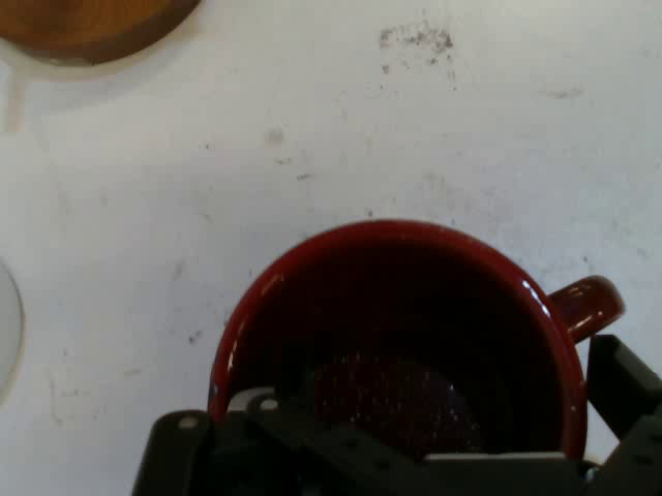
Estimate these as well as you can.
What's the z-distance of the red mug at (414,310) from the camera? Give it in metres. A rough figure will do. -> roughly 0.23 metres
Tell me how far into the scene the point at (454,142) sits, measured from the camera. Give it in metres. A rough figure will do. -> roughly 0.28 metres
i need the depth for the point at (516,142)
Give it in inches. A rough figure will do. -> roughly 11 inches
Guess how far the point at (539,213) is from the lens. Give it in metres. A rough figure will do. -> roughly 0.26 metres
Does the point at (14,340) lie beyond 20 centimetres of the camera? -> yes
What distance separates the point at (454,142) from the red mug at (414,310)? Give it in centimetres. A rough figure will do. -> roughly 9 centimetres
